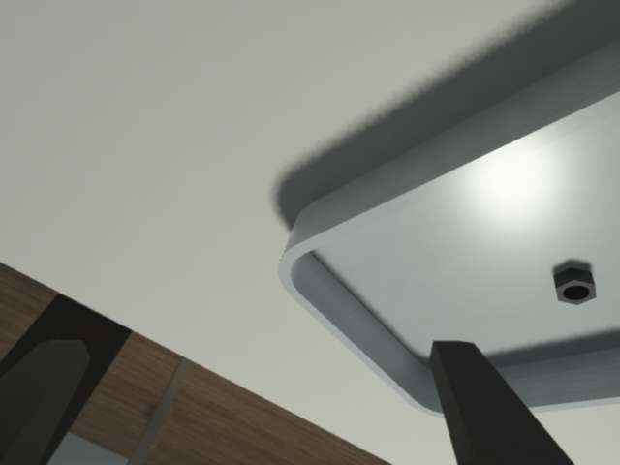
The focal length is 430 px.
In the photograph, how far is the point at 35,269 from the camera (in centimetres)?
27.1

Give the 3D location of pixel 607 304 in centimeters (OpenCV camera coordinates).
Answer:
(12.0, 2.9, 17.4)

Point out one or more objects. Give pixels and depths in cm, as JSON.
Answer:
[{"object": "nut", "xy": [574, 292], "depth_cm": 17.0}, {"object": "tray", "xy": [481, 246], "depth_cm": 16.9}]

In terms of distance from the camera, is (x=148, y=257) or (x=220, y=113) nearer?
(x=220, y=113)

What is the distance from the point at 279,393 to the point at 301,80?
0.758 feet

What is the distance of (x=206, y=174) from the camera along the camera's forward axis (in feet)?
0.600

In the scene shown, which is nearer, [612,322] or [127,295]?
[612,322]

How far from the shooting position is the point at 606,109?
0.104m

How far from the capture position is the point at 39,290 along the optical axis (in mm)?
2078

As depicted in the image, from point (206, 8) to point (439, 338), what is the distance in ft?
0.576

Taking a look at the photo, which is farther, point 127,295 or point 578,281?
point 127,295

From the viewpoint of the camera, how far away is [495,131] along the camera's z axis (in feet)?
0.406

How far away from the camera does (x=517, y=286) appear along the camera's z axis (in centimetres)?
17.9

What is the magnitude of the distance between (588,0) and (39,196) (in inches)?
9.44

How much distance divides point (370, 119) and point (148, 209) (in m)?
0.118

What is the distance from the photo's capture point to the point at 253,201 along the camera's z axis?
187 mm

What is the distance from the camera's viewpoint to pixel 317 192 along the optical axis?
0.175 meters

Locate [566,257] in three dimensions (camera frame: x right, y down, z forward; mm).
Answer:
(97, 9, 163)
